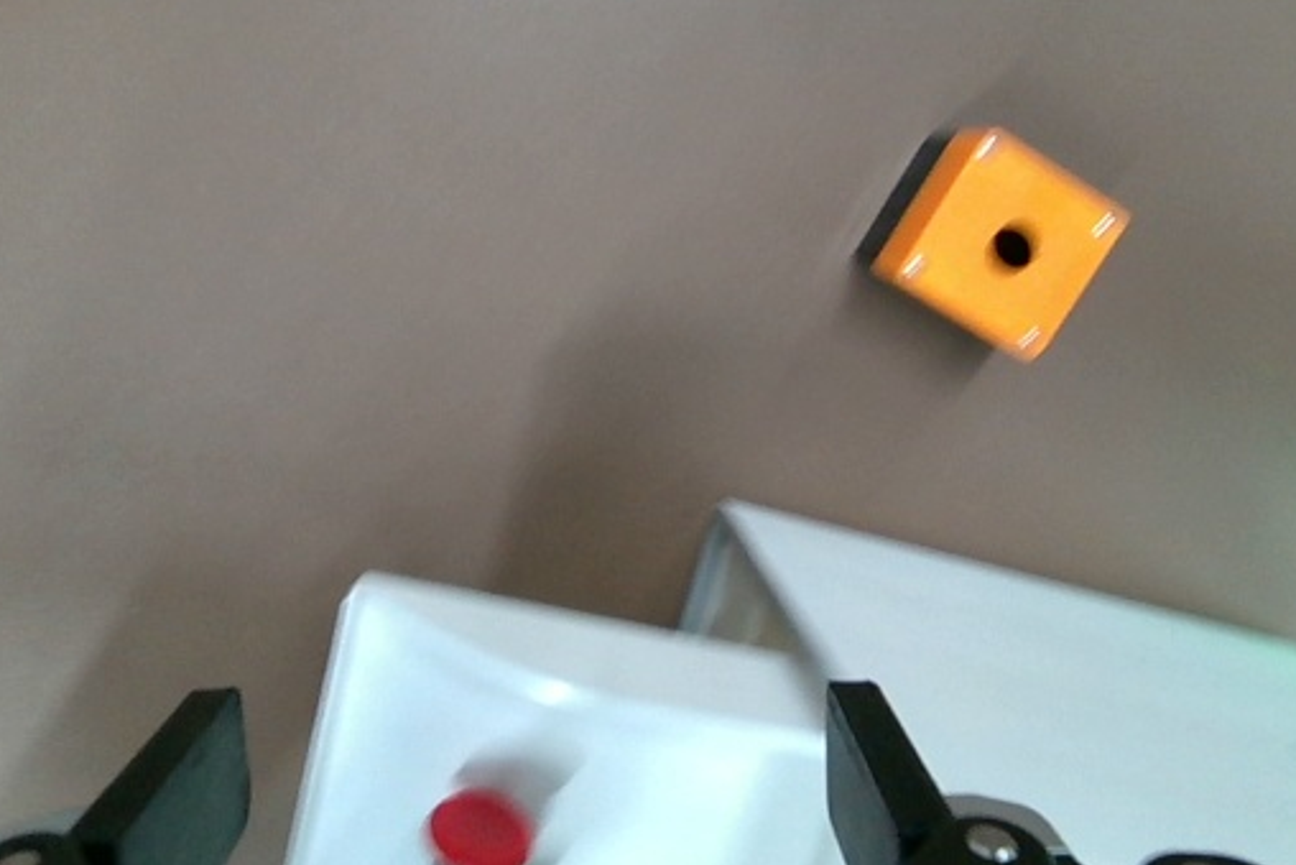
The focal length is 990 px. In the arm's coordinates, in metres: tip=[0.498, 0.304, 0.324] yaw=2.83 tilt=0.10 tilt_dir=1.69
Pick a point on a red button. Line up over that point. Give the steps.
Red button: pixel (478, 830)
Where the gripper would land: (543, 331)
Offset right in the picture ≈ -0.026 m
Offset up in the picture ≈ -0.142 m
Picture right, in the arm's axes = (cos(yaw), sin(yaw)) = (cos(2.83), sin(2.83)) = (-0.952, 0.307)
Picture up, in the arm's axes = (-sin(yaw), cos(yaw)) = (-0.307, -0.952)
Move = offset right × picture right + offset up × picture up = -0.026 × (-0.952, 0.307) + (-0.142) × (-0.307, -0.952) = (0.068, 0.127) m
Target = tip + move = (0.498, 0.304) + (0.068, 0.127) = (0.566, 0.431) m
Distance to move = √(0.068² + 0.127²) = 0.144 m
Already lined up (within 0.02 m)? 0.144 ≥ 0.02, so no
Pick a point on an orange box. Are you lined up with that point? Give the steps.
Orange box: pixel (998, 238)
Where the gripper would land: (543, 331)
Offset right in the picture ≈ 0.201 m
Offset up in the picture ≈ 0.047 m
Picture right, in the arm's axes = (cos(yaw), sin(yaw)) = (cos(2.83), sin(2.83)) = (-0.952, 0.307)
Picture up, in the arm's axes = (-sin(yaw), cos(yaw)) = (-0.307, -0.952)
Move = offset right × picture right + offset up × picture up = 0.201 × (-0.952, 0.307) + 0.047 × (-0.307, -0.952) = (-0.206, 0.017) m
Target = tip + move = (0.498, 0.304) + (-0.206, 0.017) = (0.292, 0.321) m
Distance to move = √((-0.206)² + 0.017²) = 0.207 m
Lined up (within 0.02 m)? 0.207 ≥ 0.02, so no
